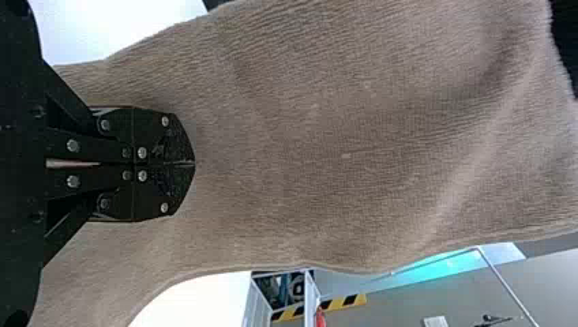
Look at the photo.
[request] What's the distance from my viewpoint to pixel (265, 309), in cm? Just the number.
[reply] 209.0
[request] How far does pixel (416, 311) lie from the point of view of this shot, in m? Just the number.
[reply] 1.846
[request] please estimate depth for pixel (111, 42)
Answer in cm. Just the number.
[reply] 32.1
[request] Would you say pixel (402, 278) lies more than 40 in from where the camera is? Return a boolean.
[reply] true
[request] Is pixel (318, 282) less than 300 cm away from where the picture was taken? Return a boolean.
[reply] true
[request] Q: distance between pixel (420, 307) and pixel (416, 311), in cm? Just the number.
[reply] 3.7
